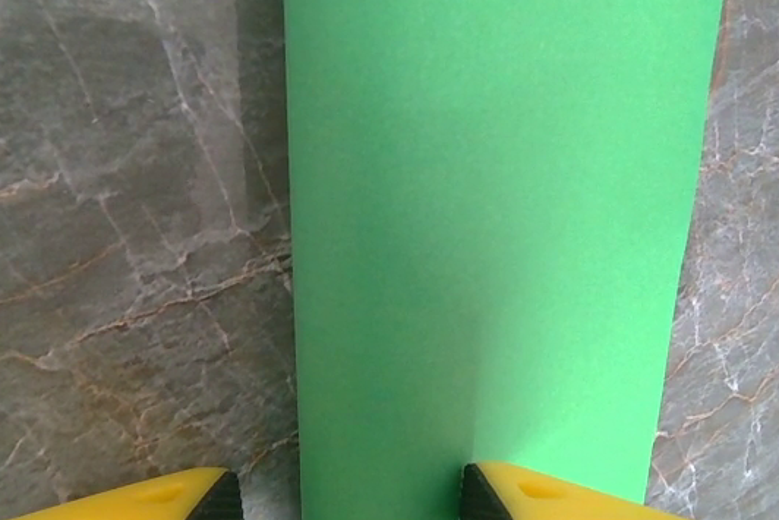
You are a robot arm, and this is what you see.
### Tell me the sideways offset of the green sheet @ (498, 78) relative to the end effector. Answer in m. Tell me briefly.
Probably 0.023 metres right.

### Need the vertical delta between the gripper's pointing axis and the green sheet in tool coordinates. Answer in m. Answer in a sentence.
Jog 0.061 metres up.

### What distance along the pointing axis separates the jaws from the green sheet? Answer in m. Tell me briefly.
The green sheet: 0.023 metres.

